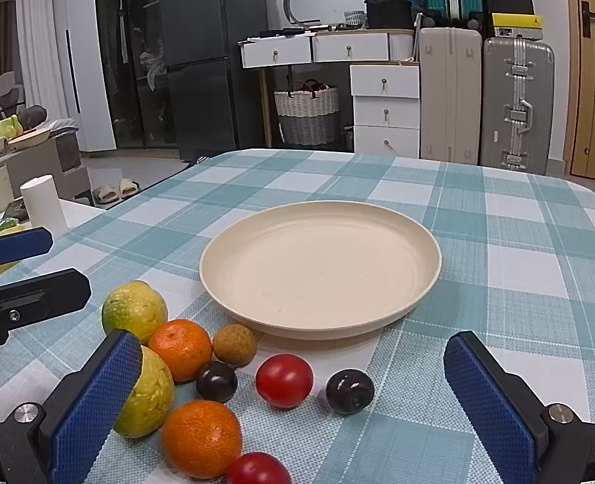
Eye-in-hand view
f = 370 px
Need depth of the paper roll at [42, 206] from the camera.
61.8 cm.
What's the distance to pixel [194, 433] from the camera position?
15.4 cm.
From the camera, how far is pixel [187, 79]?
217.1 cm.
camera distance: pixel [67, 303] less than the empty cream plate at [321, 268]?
Yes.
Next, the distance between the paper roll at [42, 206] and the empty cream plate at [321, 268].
62.0 cm.
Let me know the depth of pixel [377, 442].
17.7 cm.
